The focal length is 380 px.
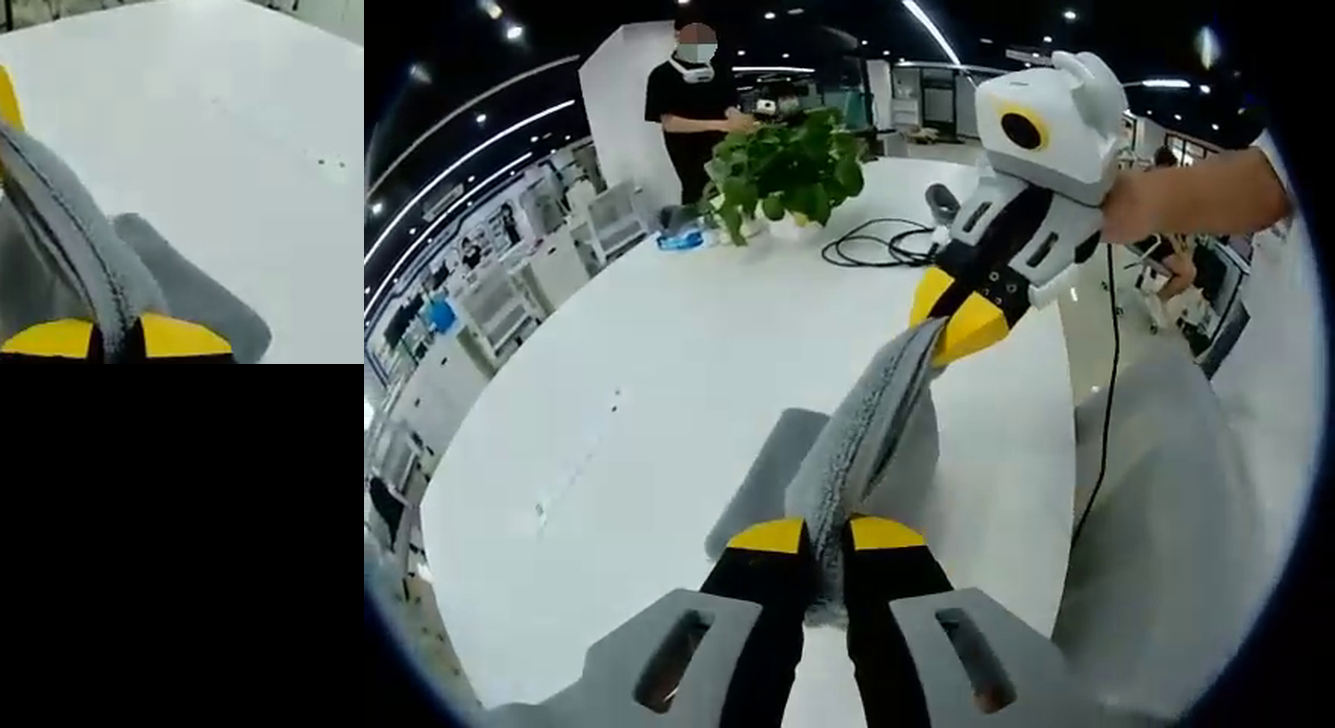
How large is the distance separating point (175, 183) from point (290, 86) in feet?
1.172

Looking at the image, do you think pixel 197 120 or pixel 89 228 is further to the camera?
pixel 197 120

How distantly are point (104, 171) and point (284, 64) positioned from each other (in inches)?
19.20

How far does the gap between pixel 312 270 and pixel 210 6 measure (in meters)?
0.896

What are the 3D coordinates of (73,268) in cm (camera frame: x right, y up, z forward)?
(-3.5, -2.9, 12.2)

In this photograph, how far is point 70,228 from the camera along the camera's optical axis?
13.0 cm

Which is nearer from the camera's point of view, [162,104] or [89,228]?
[89,228]

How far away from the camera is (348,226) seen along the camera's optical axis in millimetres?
419

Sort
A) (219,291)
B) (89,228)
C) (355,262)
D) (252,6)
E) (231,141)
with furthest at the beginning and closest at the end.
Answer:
(252,6)
(231,141)
(355,262)
(219,291)
(89,228)

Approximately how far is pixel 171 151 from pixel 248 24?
60.7 cm

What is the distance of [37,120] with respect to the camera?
1.670ft

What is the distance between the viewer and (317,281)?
14.12 inches

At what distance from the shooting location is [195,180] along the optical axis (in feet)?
1.482

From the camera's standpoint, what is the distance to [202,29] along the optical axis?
860mm

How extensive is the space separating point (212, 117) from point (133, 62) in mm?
216

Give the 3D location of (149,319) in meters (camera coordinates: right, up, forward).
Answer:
(-0.008, -0.042, 0.113)

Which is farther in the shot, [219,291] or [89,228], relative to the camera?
[219,291]

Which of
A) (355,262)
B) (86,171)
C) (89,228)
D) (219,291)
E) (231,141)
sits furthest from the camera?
(231,141)

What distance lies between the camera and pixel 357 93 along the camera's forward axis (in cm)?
69.4

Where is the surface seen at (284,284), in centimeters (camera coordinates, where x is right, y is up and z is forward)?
(10.1, -9.9, 35.3)

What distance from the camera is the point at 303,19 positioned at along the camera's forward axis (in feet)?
9.239

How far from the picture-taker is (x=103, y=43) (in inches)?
29.45

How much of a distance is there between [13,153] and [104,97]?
45.3cm
